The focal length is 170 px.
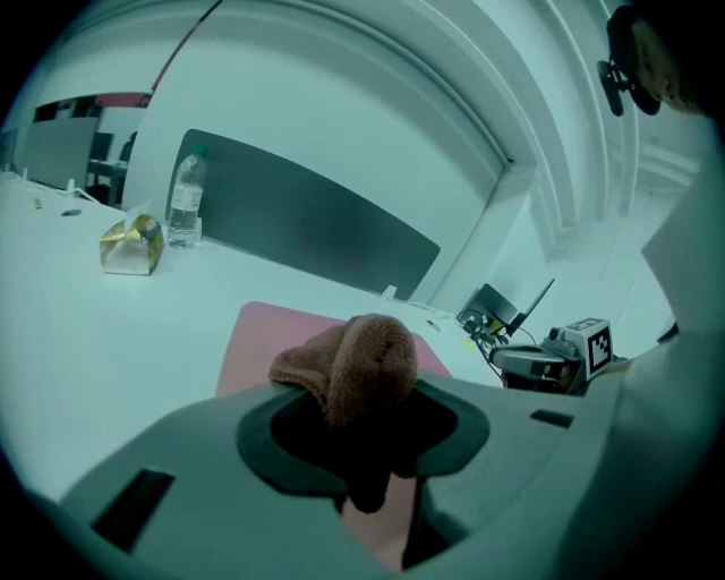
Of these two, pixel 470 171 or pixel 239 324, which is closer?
pixel 239 324

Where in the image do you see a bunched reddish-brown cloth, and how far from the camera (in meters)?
(360, 364), 0.072 meters

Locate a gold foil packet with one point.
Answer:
[129,245]

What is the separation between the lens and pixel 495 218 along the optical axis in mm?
803

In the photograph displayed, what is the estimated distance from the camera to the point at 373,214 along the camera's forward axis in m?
0.432

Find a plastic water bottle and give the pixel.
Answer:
[185, 202]

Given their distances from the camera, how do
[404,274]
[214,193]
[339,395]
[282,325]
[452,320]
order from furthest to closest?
[452,320] > [404,274] > [214,193] > [282,325] > [339,395]

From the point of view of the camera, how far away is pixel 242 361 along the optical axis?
0.173m

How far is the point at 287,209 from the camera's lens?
36.3 centimetres

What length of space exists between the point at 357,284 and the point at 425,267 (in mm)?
251

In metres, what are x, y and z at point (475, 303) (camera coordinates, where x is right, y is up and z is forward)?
(0.604, -0.073, 0.821)

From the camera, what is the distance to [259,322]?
0.786ft

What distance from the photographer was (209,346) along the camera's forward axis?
162 millimetres

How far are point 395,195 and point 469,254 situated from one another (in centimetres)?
57.5

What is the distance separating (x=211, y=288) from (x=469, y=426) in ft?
1.168

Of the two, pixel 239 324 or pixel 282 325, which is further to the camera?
pixel 282 325

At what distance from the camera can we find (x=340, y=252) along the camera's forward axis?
462 mm

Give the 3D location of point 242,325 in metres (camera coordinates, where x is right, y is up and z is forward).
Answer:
(-0.173, -0.053, 0.216)

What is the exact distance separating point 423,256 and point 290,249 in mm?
413

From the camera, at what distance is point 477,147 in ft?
2.151
